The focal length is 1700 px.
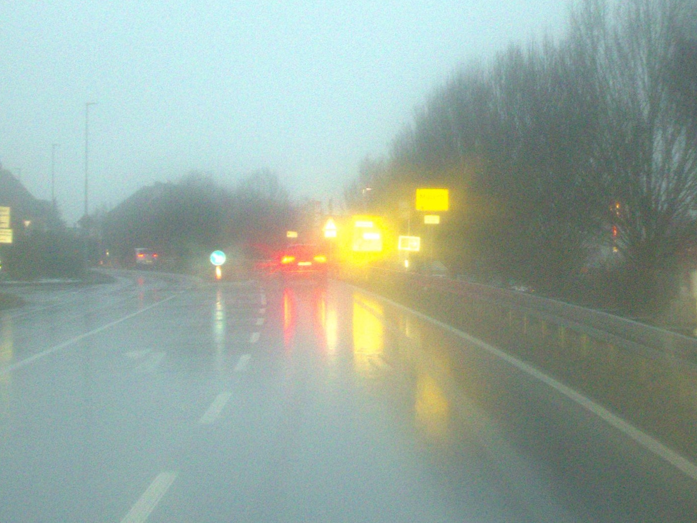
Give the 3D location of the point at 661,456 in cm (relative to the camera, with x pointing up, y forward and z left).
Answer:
(-141, 1245, -229)

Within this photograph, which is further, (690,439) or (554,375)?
(554,375)

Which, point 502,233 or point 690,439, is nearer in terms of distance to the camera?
point 690,439

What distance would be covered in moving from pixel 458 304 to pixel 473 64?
6768 mm

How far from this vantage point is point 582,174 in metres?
32.4

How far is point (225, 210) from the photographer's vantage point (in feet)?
228

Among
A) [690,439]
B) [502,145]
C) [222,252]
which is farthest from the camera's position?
[222,252]

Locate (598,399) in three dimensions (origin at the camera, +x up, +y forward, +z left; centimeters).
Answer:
(-132, 1644, -241)

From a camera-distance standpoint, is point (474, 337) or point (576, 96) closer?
point (576, 96)

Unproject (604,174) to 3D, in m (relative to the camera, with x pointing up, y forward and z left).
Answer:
(1.64, 32.35, -4.86)

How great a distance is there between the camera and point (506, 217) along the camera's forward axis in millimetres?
48290

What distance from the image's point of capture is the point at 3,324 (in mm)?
71467

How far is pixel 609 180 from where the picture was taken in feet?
110

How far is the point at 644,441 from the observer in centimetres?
1340

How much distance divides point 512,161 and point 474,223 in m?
2.02

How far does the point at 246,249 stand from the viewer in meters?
69.6

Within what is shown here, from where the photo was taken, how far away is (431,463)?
158 ft

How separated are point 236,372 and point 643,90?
1549 inches

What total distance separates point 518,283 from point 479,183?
3.01 metres

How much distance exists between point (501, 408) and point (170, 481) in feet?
126

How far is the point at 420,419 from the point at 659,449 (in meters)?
35.8

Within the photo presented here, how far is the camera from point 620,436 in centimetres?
1354

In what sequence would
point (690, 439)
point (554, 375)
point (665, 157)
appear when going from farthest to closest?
point (665, 157) → point (554, 375) → point (690, 439)
